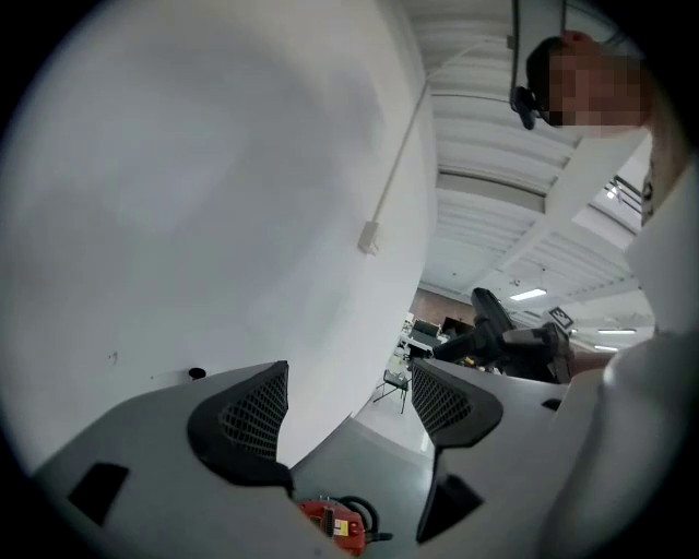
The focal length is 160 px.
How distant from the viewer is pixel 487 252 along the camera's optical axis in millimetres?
2306

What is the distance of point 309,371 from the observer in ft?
1.640

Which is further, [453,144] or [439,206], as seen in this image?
[439,206]

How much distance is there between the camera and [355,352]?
832mm

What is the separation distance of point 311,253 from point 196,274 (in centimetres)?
22.9

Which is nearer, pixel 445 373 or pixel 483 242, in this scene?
pixel 445 373

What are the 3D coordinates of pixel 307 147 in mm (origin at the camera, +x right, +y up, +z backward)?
(-78, 250, -256)

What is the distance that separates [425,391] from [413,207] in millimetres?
1060

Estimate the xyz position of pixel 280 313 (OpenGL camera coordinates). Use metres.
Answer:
(-0.148, -0.072, -0.336)

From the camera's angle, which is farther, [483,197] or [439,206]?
[439,206]

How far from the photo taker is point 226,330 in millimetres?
239

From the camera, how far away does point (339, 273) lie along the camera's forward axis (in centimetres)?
47.8

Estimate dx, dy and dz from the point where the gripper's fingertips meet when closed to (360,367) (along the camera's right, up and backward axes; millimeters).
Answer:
(70, -527, -914)

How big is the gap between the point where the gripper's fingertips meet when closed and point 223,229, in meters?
0.241

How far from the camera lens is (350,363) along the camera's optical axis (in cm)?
81.6

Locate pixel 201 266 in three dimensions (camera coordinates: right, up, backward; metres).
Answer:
(-0.205, 0.019, -0.184)

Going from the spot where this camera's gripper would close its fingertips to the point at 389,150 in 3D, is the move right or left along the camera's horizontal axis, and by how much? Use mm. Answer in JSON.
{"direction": "right", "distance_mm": 137}

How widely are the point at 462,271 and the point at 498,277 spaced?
0.825m

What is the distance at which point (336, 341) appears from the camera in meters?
0.600

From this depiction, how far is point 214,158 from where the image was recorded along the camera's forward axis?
0.487ft

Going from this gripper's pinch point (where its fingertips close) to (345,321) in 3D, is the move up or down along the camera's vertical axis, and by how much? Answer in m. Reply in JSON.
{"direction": "down", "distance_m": 0.102}

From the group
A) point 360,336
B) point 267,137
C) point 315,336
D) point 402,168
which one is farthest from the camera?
point 360,336

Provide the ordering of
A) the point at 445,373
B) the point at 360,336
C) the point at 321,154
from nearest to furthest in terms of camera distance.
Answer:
the point at 445,373
the point at 321,154
the point at 360,336

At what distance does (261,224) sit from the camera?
0.243 meters

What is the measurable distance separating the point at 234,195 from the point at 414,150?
905 millimetres

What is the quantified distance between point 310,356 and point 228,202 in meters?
0.455

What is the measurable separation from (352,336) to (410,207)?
77.6 cm
